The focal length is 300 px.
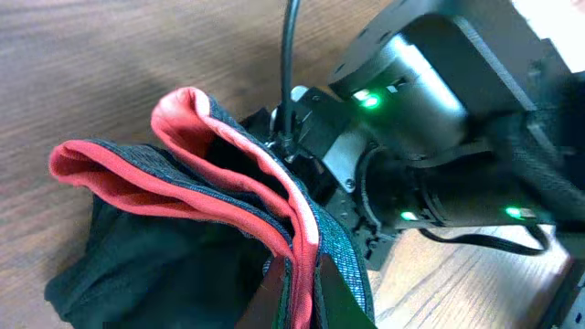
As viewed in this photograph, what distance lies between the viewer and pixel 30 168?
249 mm

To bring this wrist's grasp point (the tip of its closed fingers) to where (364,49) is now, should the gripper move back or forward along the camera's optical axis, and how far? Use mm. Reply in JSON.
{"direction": "forward", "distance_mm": 21}

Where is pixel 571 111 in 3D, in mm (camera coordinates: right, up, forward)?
(109, 21, 115)

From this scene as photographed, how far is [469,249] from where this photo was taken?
14.76 inches

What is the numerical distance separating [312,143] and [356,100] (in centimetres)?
8.4

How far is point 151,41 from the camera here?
31.5cm

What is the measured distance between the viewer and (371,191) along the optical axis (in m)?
0.19

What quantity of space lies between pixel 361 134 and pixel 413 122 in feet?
0.32

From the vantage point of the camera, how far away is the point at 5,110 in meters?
0.25

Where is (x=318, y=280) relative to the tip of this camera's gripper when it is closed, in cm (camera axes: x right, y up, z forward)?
(0.7, 0.5, -2.1)

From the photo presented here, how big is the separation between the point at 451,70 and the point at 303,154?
4.64 inches

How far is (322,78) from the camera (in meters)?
0.38

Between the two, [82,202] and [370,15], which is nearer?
[82,202]

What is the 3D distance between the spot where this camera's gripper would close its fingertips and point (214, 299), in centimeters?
18.0

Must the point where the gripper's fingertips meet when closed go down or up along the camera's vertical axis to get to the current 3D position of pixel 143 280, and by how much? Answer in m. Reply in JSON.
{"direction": "down", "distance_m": 0.059}

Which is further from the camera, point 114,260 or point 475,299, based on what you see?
point 475,299

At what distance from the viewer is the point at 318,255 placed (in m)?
0.09

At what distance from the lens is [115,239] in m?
0.23

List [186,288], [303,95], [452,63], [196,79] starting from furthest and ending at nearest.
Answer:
1. [196,79]
2. [186,288]
3. [303,95]
4. [452,63]

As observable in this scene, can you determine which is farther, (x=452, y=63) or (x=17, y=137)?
(x=17, y=137)

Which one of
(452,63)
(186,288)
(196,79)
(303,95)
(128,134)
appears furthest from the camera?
(196,79)

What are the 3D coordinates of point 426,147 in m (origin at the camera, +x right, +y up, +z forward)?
(0.055, 0.007, 0.124)

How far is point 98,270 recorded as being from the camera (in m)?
0.23

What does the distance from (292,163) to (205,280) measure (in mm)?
128

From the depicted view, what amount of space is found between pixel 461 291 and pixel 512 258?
105 mm

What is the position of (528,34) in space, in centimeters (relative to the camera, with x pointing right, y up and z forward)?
(8.6, 4.9, 10.9)

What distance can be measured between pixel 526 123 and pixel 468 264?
33.0cm
